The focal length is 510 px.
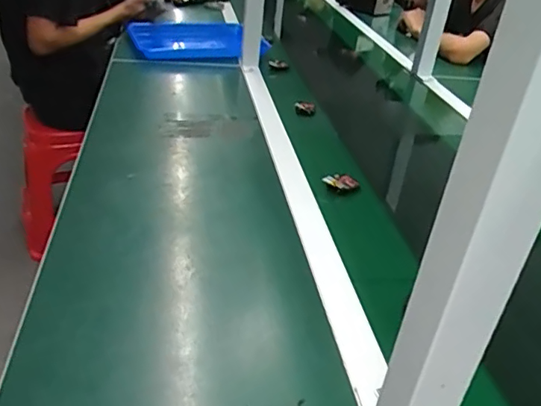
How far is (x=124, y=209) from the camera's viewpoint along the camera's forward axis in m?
0.67

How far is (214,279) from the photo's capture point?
0.58m

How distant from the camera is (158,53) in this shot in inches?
45.36

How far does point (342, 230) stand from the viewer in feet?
2.27

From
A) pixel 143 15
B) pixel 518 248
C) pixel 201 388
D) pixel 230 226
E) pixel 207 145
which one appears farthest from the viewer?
pixel 143 15

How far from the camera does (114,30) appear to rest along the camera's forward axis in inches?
52.72

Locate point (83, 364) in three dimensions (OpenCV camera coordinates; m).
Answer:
(-0.164, 0.141, 0.450)

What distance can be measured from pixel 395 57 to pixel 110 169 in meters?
1.29

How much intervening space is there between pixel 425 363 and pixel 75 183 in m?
0.53

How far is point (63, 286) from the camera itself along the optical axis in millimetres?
526

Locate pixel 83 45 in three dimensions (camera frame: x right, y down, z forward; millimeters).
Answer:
(-468, -396, 1291)

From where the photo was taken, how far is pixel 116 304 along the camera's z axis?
1.668 feet

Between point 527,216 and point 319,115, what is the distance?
2.380 feet

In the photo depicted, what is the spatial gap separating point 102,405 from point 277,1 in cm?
262.5

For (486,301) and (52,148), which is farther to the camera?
(52,148)

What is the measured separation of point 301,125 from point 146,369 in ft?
2.06

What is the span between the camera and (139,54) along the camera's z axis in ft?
3.78

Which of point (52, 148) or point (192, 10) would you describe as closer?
point (52, 148)

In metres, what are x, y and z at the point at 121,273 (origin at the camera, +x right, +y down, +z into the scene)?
(-0.158, 0.075, 0.545)

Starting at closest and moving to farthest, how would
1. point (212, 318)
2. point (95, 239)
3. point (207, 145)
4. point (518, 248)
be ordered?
point (518, 248) → point (212, 318) → point (95, 239) → point (207, 145)

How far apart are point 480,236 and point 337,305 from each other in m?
0.69

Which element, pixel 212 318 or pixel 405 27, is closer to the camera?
pixel 212 318

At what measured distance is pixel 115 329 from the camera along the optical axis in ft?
1.59
